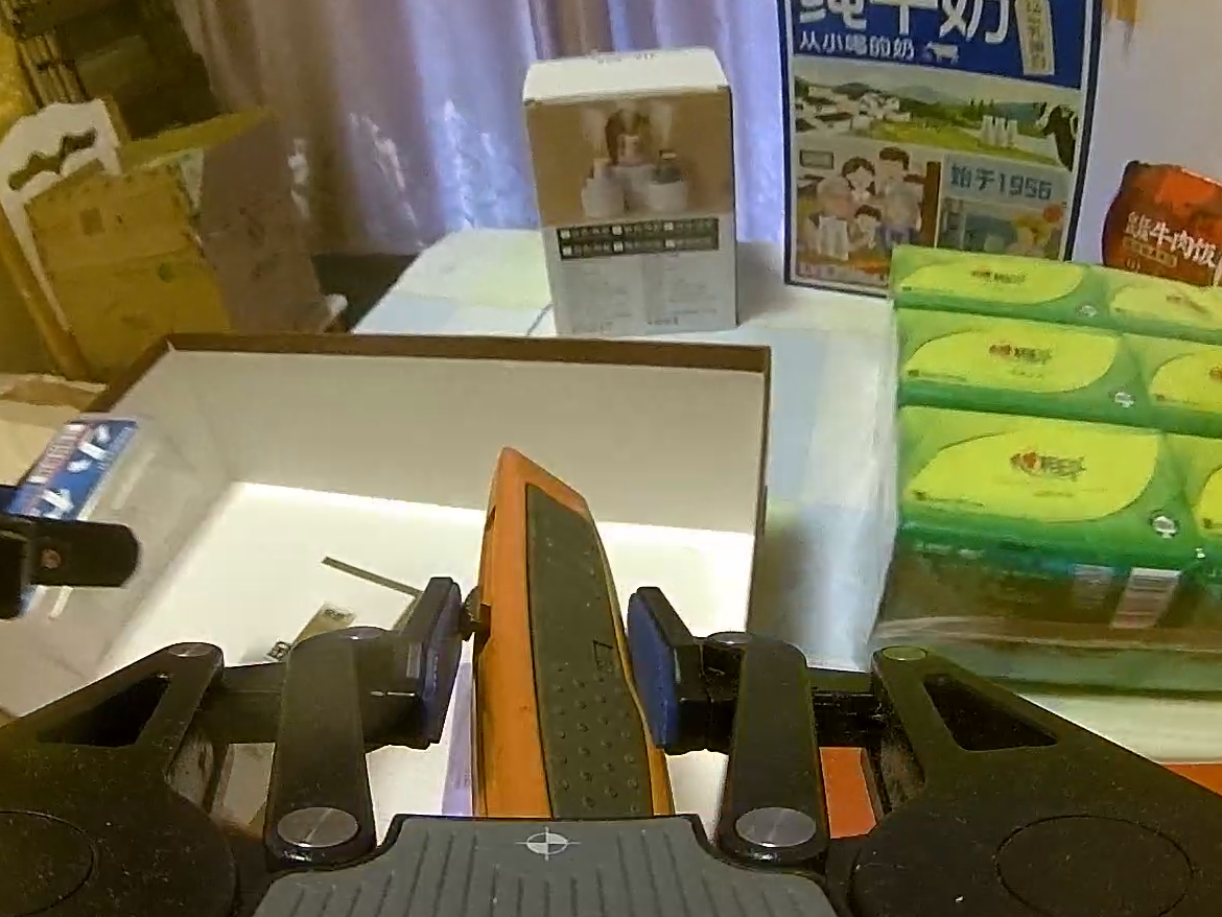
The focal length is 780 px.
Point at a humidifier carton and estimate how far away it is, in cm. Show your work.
Location: (631, 137)
Edges: (537, 201), (733, 187)
Span in the image = sqrt((733 - 537)**2 + (201 - 187)**2) = 196 px
Real span ~ 13.1 cm
Distance = focal length * real span / span in the image = 780 * 13.1 / 196 = 52.1 cm
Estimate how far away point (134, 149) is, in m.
1.262
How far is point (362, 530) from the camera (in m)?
0.441
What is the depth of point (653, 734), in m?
0.100
